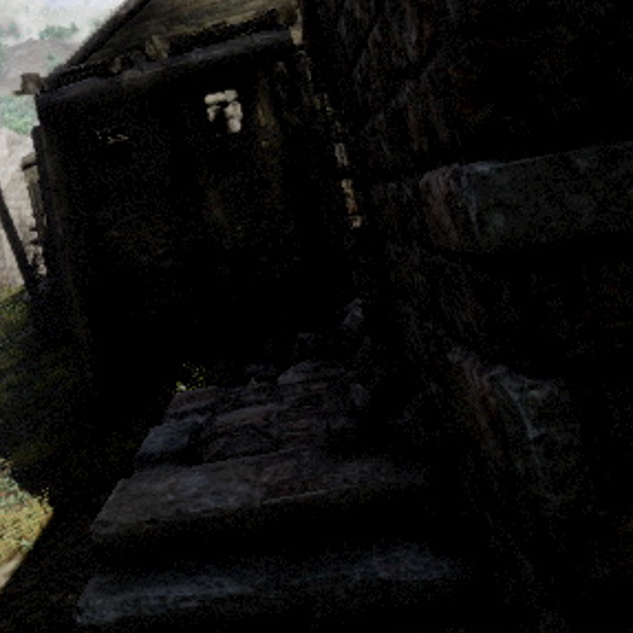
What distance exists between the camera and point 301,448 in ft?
18.5

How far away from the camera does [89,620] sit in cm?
443

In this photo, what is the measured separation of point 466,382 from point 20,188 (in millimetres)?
34643

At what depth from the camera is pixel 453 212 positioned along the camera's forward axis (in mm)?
2854

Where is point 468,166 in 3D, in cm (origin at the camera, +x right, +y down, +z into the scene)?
(52, -54, 252)

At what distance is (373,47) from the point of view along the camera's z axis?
3.89m

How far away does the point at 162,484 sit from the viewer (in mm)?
5397

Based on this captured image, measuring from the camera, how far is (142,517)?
4.89 metres

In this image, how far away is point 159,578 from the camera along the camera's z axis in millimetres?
4661

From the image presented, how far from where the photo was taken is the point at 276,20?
1141 centimetres

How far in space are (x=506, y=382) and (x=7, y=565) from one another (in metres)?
6.75

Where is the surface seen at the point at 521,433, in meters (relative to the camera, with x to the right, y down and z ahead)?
(0.68, 0.37, 2.70)

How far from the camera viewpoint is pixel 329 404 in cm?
691

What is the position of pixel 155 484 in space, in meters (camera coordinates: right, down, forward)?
(-1.22, 1.20, 5.42)
